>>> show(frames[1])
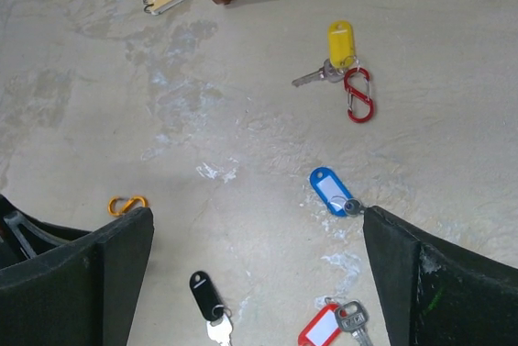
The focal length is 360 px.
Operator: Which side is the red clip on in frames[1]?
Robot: Right.
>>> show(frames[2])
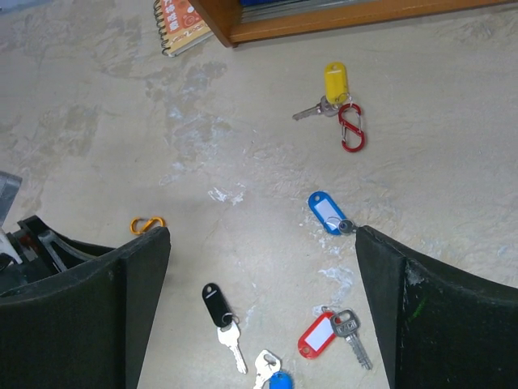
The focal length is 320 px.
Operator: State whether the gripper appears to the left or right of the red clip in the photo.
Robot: Left.
